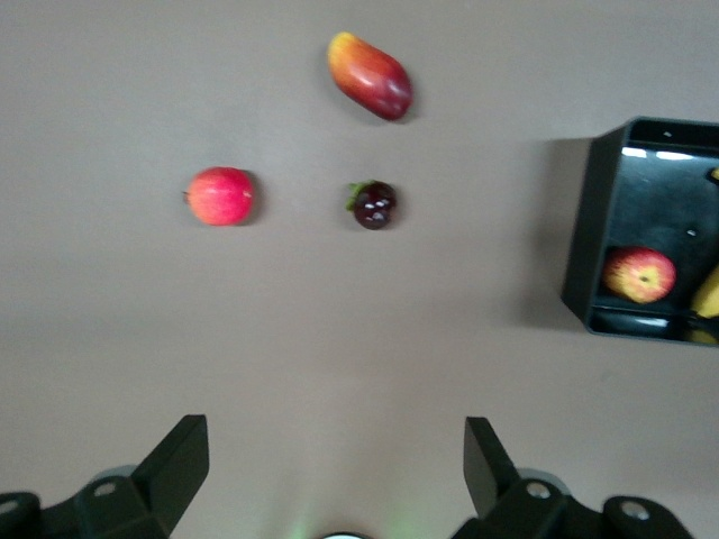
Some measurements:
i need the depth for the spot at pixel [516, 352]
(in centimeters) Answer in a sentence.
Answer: It's 61.5 centimetres away.
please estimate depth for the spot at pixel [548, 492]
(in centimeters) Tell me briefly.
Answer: Depth: 10.3 centimetres.
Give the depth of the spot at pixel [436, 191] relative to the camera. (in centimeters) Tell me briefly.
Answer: Approximately 57.7 centimetres.
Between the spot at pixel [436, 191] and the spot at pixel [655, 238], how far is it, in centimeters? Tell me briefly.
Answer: Around 29.7 centimetres, point to point.
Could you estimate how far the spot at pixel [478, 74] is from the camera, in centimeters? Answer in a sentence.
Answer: I'd estimate 54.5 centimetres.
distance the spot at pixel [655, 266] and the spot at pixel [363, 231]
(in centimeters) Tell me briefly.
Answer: Close to 36.1 centimetres.
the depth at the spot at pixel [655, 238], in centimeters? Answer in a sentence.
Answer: The depth is 57.2 centimetres.
